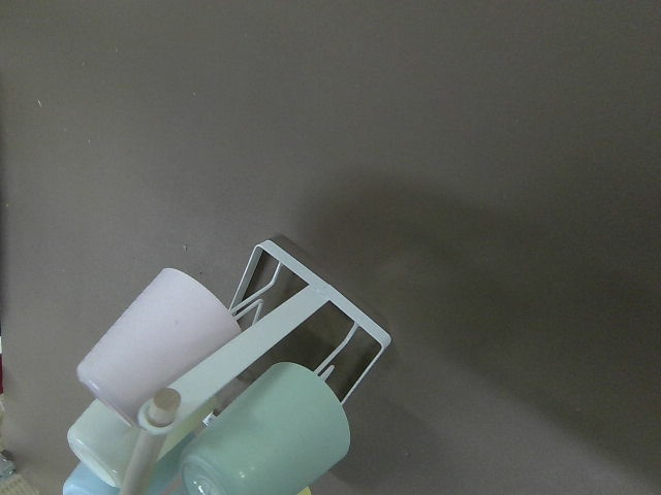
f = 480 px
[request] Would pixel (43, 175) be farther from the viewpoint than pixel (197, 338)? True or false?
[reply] true
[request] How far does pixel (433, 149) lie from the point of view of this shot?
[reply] approximately 12.0 inches
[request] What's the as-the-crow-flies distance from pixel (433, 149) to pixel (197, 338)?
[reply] approximately 7.5 inches
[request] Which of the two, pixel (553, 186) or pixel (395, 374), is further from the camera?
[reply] pixel (395, 374)
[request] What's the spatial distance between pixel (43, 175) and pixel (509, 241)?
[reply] approximately 19.1 inches
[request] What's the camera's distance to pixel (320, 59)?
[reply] approximately 12.7 inches
